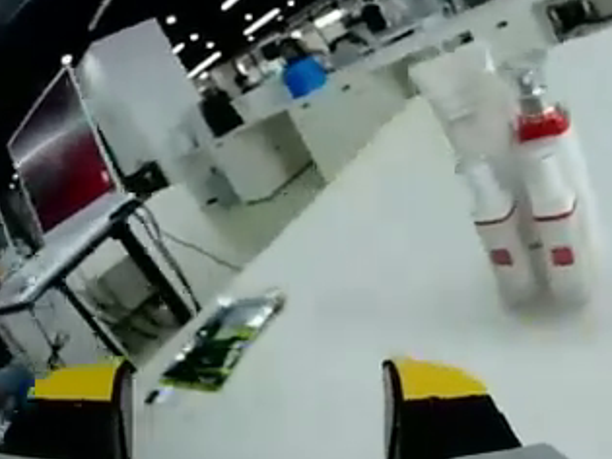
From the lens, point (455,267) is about 36.6 centimeters away.
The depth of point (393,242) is 47.0 centimeters.
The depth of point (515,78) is 22.0 centimeters.
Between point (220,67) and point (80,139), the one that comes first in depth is point (80,139).
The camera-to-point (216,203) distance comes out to 455.0 centimeters.
